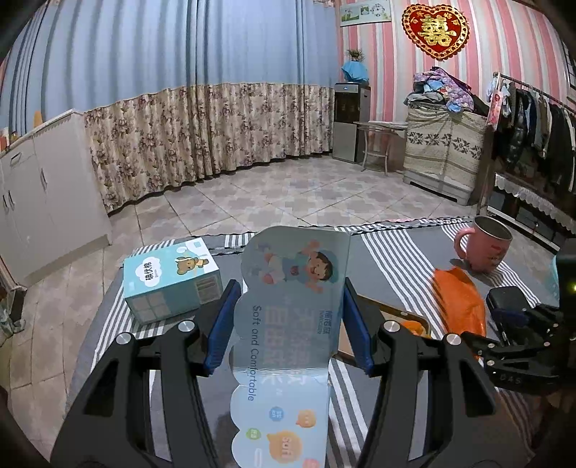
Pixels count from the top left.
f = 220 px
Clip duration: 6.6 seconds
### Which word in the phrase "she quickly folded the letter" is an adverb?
Quickly

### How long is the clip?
6.6 seconds

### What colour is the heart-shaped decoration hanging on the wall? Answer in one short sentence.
The heart-shaped decoration is red and gold.

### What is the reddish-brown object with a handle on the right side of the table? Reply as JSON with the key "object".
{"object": "mug"}

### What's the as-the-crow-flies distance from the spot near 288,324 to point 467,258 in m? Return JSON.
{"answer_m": 0.32}

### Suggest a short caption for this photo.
Gripper over a cluttered striped tabletop

